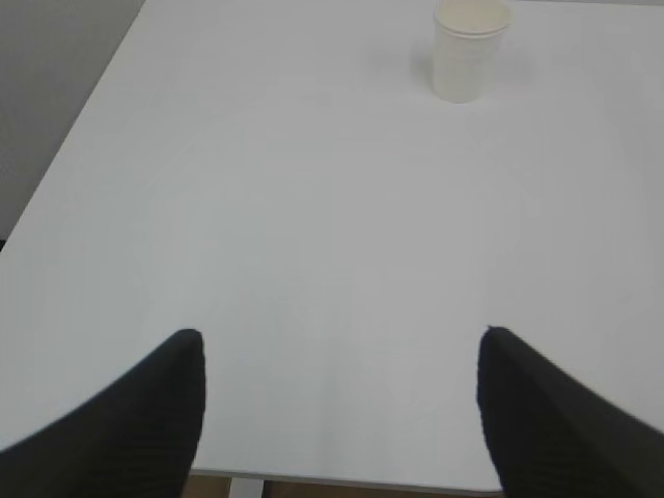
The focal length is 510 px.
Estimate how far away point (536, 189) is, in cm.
46.3
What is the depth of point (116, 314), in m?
0.39
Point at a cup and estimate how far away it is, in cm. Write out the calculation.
Position in the image: (470, 49)
Edge pixels: (433, 49), (498, 52)
Apparent span = √((498 - 433)² + (52 - 49)²) = 65 px
Actual span ≈ 6.3 cm
Distance = focal length · actual span / apparent span = 510 · 6.3 / 65 = 49.4 cm
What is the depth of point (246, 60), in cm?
59.3
